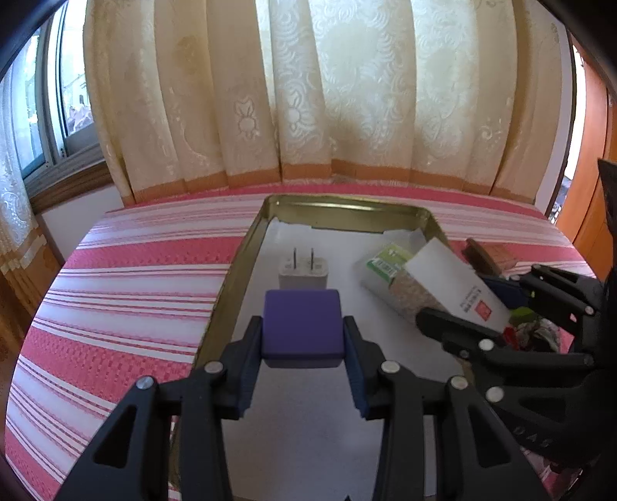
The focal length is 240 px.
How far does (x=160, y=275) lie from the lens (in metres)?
0.240

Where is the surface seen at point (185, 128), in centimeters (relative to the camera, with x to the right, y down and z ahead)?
(-18.6, -21.8, 30.1)

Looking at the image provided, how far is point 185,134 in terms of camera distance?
30.8 centimetres

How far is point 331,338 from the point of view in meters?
0.103

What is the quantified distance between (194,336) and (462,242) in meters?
0.358

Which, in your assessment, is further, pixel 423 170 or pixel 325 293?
pixel 423 170

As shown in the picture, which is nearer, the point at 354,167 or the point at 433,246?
the point at 433,246

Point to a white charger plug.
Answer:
(303,271)

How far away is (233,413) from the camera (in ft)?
0.210

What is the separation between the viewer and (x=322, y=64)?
0.288 metres

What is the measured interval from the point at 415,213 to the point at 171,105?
1.257 feet

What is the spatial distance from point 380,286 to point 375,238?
0.093 m

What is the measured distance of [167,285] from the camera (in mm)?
229

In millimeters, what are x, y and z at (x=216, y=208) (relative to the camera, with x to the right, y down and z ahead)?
(-133, -86, 347)

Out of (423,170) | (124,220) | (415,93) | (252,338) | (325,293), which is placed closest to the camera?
(252,338)

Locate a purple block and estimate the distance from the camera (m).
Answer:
(301, 321), 0.109 m

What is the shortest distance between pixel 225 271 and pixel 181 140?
251 mm

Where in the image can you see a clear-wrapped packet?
(379, 266)

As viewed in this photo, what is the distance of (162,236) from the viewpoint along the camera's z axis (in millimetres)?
296

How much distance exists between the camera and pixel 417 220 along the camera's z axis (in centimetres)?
25.3
